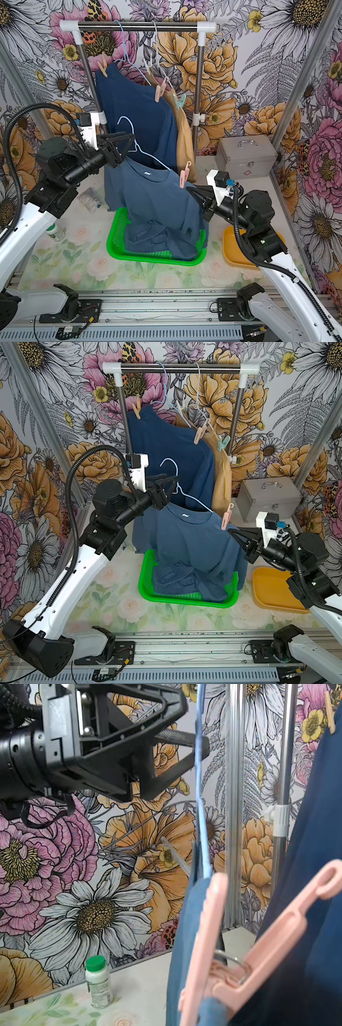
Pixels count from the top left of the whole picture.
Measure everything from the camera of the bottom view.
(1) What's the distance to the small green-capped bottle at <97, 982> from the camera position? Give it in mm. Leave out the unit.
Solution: 625
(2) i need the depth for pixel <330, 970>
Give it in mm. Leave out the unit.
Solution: 209
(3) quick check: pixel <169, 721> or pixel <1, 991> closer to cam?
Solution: pixel <169, 721>
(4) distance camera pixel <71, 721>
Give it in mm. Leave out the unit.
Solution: 219
